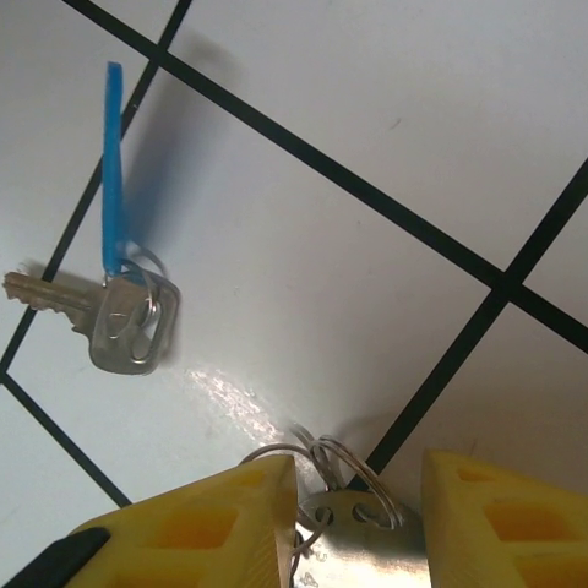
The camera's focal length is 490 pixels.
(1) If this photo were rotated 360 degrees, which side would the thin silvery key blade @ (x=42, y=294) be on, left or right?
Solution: Left
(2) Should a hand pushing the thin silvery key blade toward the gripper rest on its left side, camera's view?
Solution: Yes
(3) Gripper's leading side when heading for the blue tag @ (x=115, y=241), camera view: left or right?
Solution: Left
